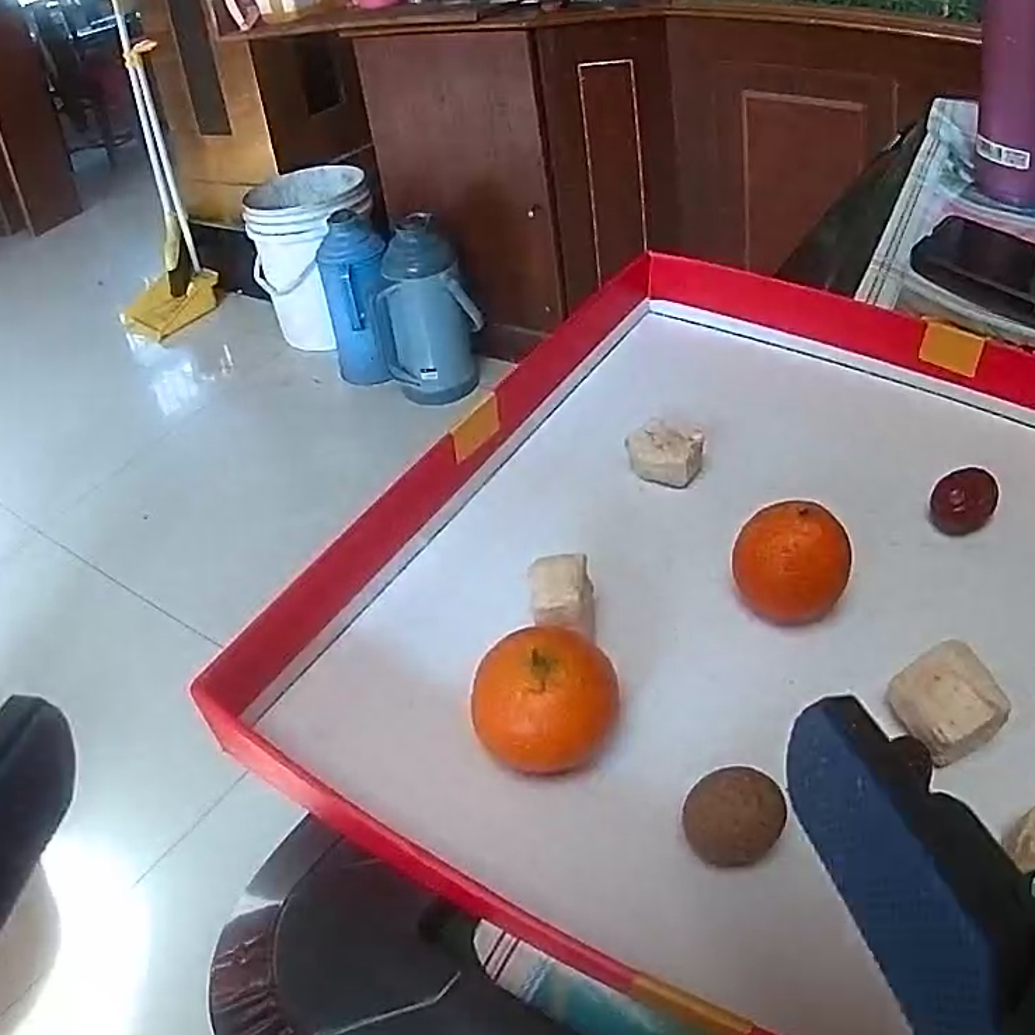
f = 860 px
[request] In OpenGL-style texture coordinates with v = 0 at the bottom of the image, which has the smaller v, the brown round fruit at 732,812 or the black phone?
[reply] The brown round fruit.
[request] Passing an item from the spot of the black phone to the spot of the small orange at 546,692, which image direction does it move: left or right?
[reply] Left.
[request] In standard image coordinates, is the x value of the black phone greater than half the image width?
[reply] Yes.
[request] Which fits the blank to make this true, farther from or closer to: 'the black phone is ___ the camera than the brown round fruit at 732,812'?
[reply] Farther from.
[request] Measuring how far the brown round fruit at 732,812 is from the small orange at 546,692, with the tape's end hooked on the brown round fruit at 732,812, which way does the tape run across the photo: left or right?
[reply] Left.
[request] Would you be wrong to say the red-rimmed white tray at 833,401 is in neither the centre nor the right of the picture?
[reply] Yes.
